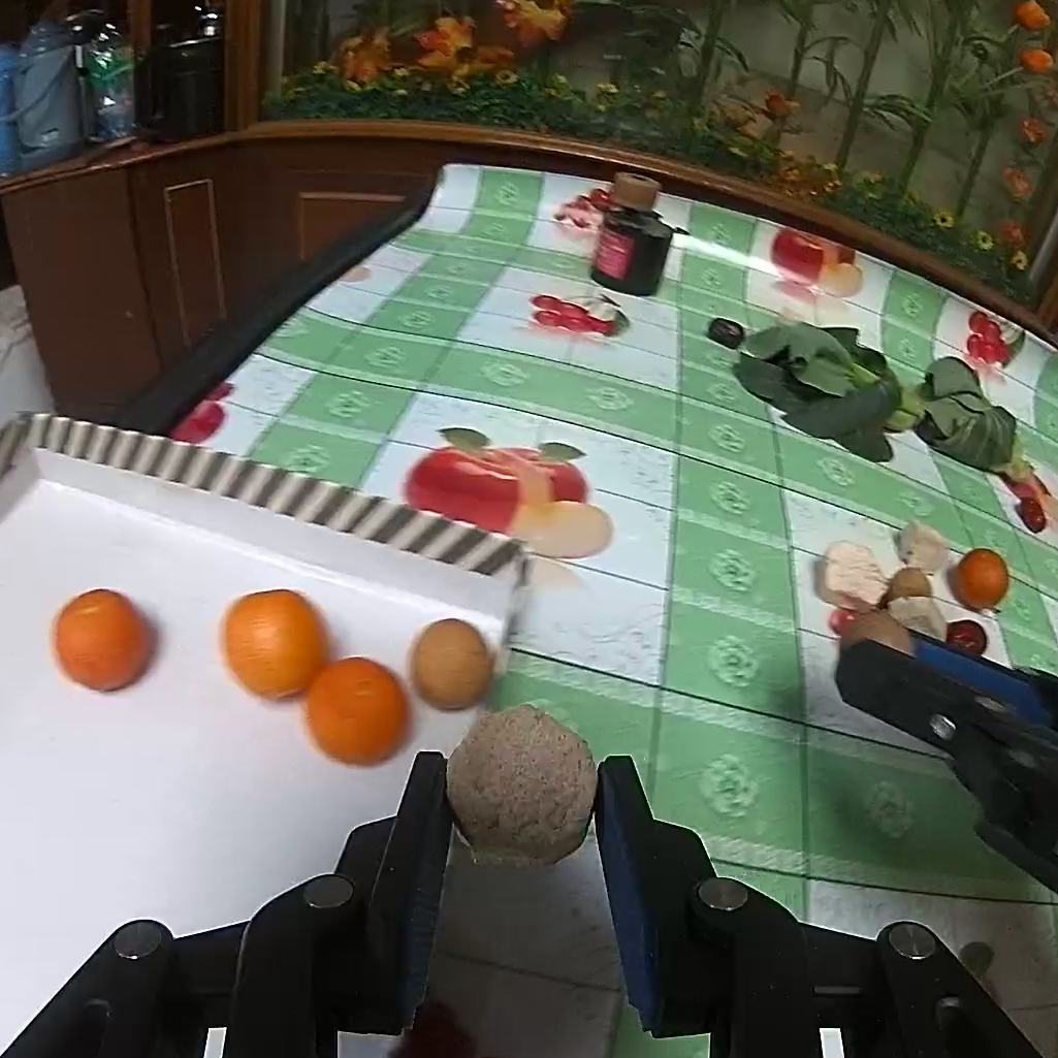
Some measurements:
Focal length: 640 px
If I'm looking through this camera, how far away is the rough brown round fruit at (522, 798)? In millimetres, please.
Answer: It's 108 mm away.
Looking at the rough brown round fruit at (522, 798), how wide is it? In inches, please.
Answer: The rough brown round fruit at (522, 798): about 1.1 in.
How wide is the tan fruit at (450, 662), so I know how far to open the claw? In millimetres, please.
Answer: Just about 26 mm.
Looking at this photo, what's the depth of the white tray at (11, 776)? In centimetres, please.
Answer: That's 14.9 cm.
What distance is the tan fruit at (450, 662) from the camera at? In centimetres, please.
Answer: Estimated at 18.8 cm.
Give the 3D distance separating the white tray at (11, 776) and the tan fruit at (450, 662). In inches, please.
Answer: About 5.9 in.
